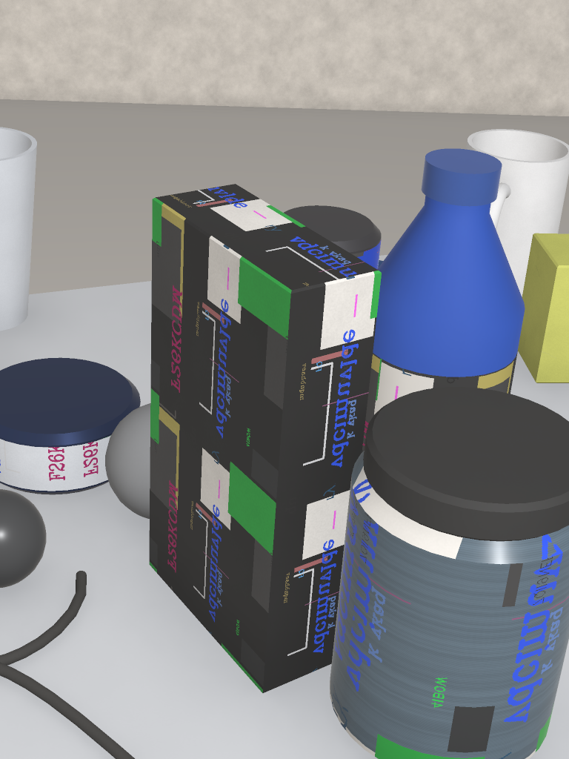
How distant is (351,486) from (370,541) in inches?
0.94

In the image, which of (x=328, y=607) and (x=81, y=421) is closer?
(x=328, y=607)

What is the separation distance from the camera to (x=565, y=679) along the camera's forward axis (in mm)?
501

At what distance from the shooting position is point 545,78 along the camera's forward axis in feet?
12.566

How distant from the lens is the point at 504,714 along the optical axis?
429 millimetres

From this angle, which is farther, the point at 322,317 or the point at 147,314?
the point at 147,314

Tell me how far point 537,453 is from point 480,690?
3.34 inches

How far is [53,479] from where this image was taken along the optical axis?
584 millimetres

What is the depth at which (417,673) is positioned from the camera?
0.421 m

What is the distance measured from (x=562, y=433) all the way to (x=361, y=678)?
0.115m

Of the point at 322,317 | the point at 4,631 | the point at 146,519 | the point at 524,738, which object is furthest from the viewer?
the point at 146,519

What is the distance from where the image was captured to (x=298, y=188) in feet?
10.366

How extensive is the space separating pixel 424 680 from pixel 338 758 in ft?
0.191

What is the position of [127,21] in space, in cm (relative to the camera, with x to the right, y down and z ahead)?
(-47.1, -106.9, 361.1)

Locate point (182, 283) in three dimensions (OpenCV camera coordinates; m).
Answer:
(-0.039, -0.036, 0.459)

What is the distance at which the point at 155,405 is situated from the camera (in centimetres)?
50.4

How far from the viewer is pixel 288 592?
0.463 metres
